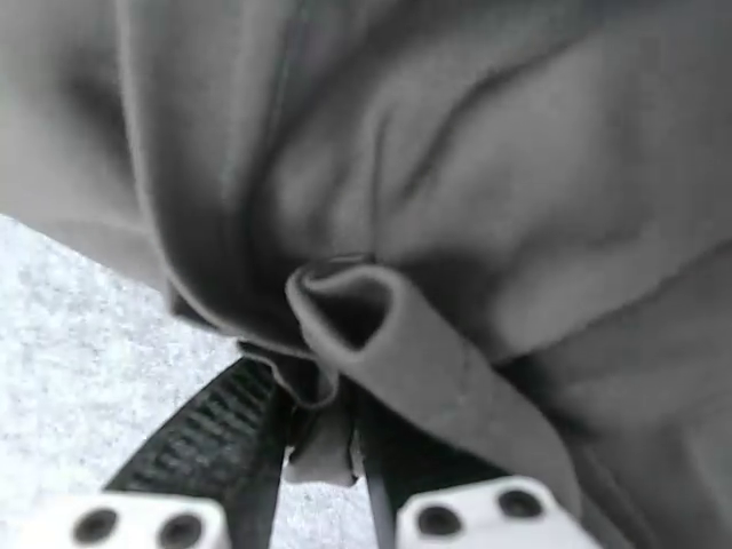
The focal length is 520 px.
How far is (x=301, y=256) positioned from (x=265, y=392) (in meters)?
0.028

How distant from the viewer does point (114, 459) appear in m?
0.164

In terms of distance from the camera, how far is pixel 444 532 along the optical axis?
0.243 feet

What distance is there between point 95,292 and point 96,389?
3.6cm

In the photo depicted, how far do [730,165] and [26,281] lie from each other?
138mm

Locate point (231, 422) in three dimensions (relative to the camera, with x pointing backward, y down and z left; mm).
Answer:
(-95, 28, 23)

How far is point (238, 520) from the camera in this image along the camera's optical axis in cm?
7.9

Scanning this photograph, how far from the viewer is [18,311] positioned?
4.87 inches

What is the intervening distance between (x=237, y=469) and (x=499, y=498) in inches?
1.63

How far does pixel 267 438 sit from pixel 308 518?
94mm

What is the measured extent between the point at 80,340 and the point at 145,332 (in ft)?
0.059

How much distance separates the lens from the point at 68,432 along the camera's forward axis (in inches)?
6.16

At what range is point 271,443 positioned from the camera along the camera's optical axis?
9.7 centimetres

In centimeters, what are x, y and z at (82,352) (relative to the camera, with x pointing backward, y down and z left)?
(-13.0, 2.1, 6.9)

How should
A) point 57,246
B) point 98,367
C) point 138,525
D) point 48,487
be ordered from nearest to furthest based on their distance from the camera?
point 138,525, point 57,246, point 98,367, point 48,487

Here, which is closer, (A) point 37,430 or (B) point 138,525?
(B) point 138,525

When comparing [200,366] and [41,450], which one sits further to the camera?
[41,450]

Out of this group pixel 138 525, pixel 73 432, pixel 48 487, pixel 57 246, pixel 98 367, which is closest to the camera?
pixel 138 525

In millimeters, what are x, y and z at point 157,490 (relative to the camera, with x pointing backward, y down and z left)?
(-80, 34, 31)

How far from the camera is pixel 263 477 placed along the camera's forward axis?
92 millimetres

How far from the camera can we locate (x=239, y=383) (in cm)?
10.5

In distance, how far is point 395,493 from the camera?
8.1 centimetres

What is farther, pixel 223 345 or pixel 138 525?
pixel 223 345
